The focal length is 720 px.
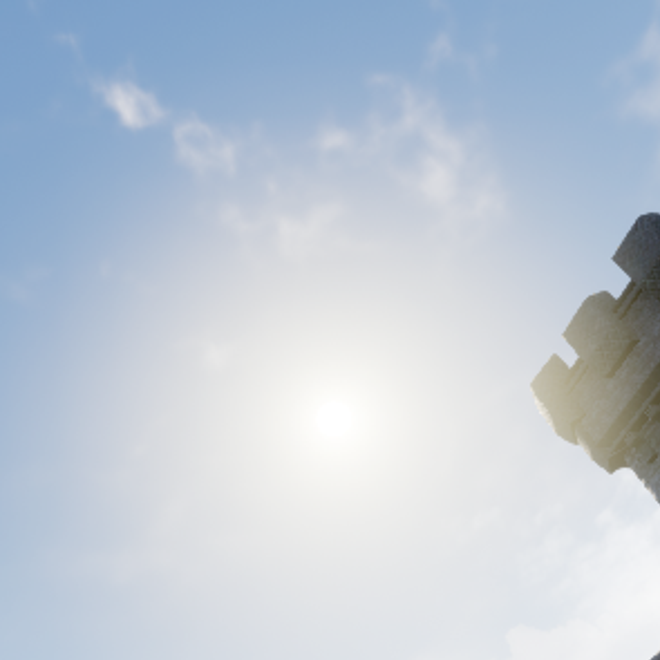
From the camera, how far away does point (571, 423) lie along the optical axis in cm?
1893

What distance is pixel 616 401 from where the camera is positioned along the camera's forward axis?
1798cm

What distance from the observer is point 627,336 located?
57.2 ft

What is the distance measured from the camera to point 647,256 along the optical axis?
16.8m

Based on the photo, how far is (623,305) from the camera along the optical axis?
710 inches

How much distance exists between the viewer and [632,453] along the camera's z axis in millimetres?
17989

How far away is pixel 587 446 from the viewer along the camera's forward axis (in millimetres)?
18740

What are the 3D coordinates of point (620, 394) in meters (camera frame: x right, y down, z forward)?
(7.66, 1.72, 17.87)

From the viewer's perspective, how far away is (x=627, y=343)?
17.4m

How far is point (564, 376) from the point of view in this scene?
1983 cm
